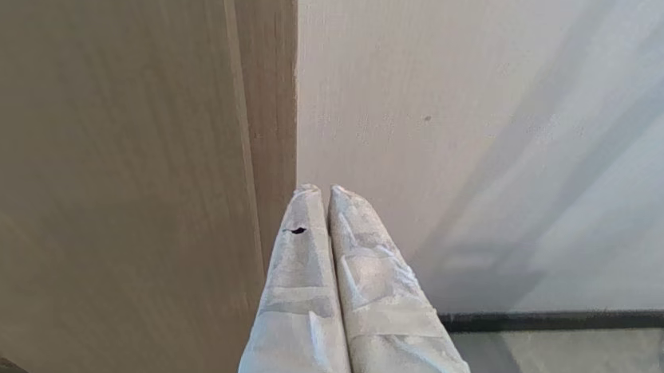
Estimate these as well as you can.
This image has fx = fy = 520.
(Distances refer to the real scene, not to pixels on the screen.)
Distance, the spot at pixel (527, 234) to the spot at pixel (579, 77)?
21.9 centimeters.
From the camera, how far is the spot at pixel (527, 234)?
56.0 centimeters.
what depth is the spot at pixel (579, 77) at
38.3 centimeters.
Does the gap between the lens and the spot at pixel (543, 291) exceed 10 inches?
Yes.
